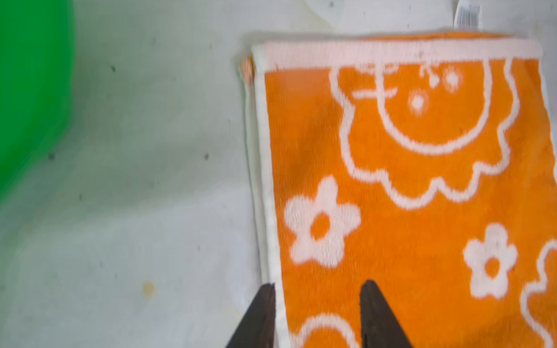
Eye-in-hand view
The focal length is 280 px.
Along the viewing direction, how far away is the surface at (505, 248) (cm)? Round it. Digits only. 20
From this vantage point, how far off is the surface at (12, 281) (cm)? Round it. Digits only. 16
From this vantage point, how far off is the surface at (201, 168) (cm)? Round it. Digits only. 17
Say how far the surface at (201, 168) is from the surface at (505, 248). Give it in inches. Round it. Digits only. 9
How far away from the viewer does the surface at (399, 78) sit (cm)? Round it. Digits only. 19
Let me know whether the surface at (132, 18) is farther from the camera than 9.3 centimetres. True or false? True
